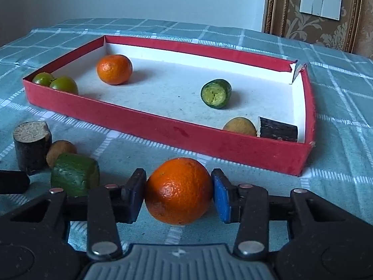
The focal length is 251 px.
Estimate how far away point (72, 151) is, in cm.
19.0
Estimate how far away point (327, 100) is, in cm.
31.2
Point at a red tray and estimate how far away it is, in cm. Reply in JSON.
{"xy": [174, 130], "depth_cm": 20.9}
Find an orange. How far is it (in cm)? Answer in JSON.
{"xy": [178, 190], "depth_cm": 11.8}
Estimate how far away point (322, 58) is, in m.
0.472
